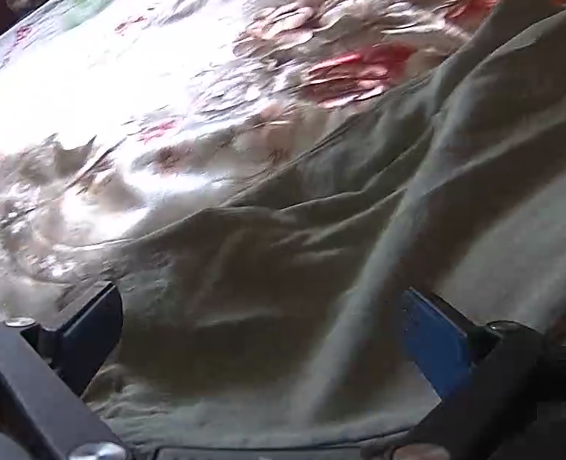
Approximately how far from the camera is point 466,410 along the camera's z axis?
0.07 metres

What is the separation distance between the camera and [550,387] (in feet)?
0.28

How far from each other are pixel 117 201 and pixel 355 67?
17.7cm

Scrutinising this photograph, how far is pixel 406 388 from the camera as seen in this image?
0.18 m

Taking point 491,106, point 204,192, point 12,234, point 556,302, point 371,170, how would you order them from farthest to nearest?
point 12,234 > point 204,192 > point 371,170 > point 491,106 > point 556,302

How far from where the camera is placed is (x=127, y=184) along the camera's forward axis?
1.181 feet

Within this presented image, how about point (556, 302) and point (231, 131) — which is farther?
point (231, 131)

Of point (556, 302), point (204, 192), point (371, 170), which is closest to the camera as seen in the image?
point (556, 302)

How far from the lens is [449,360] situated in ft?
0.35

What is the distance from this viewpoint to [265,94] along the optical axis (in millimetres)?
365

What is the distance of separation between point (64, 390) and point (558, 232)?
0.17 metres

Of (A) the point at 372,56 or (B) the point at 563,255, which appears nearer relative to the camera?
(B) the point at 563,255

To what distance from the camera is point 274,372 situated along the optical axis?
0.21 metres

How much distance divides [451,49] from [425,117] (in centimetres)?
8.4

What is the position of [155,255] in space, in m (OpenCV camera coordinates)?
(-0.065, 0.014, 0.276)

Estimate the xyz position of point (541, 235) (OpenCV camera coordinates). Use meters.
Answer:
(0.093, 0.004, 0.183)

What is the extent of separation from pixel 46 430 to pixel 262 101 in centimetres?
31.2

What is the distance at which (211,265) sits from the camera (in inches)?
10.18

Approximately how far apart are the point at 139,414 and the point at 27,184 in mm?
285

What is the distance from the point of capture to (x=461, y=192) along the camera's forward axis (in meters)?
0.21

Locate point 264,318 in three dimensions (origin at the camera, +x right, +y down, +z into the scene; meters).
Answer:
(-0.008, 0.037, 0.231)

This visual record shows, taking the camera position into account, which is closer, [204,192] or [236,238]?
[236,238]

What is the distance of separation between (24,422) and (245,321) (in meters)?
0.17
